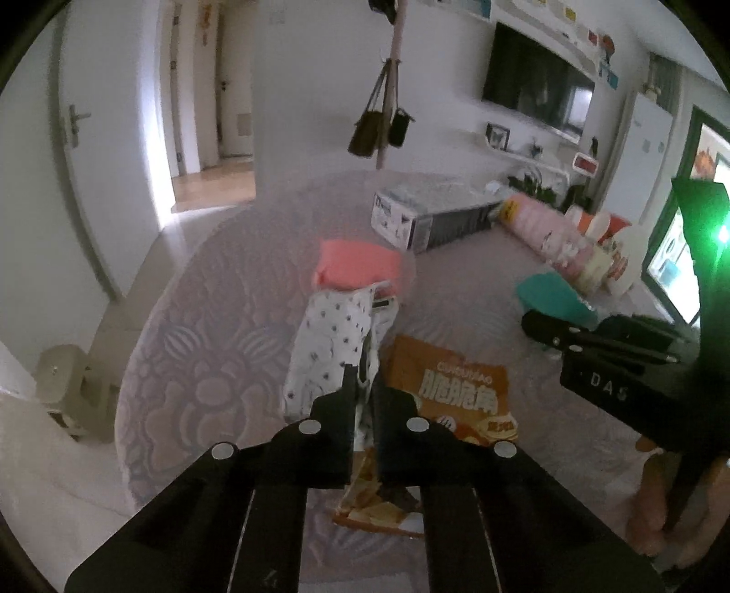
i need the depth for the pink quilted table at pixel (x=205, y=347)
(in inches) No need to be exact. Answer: That's 6 inches.
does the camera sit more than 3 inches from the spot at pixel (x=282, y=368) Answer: Yes.
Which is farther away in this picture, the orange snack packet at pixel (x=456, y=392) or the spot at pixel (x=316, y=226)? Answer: The spot at pixel (x=316, y=226), I'd say.
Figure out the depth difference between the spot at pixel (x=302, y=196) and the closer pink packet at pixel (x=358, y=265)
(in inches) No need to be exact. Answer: Around 4 inches deeper.
